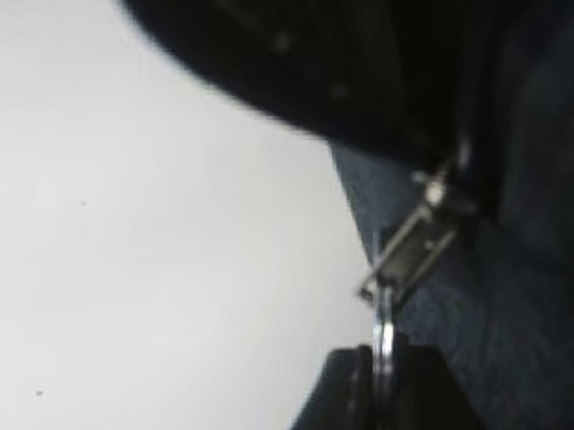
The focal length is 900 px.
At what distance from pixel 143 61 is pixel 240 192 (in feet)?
0.183

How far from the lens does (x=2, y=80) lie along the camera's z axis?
254mm

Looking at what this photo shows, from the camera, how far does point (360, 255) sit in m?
0.202

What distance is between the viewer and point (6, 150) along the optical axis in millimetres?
238

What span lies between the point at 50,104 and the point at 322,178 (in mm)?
77

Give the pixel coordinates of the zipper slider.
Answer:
[425,231]

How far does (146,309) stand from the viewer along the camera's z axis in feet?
0.664

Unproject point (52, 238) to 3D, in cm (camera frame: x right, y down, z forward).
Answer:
(-5.4, 0.6, 21.8)

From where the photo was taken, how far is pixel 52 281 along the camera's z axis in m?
0.211

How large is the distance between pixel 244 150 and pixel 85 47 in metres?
0.062

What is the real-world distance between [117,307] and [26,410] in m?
0.028

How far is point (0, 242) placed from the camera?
0.721ft

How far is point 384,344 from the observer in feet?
0.379

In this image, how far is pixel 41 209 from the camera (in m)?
0.224

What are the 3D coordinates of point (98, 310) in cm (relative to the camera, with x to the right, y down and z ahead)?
(-4.1, 2.1, 20.4)
